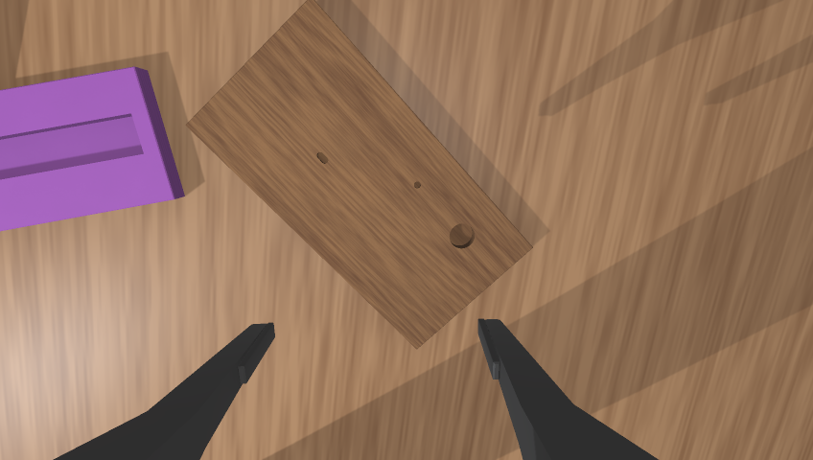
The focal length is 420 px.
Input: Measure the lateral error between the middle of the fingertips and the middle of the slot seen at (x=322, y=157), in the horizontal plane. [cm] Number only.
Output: 6.6
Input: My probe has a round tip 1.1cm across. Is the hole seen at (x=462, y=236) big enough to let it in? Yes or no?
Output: yes
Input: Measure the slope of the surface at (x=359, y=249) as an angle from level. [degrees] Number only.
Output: 0
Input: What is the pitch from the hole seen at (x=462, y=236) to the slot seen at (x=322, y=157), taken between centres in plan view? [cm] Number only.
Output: 9.8
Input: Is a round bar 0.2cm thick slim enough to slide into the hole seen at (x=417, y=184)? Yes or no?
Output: yes
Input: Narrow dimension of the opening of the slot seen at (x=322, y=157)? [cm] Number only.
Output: 0.4
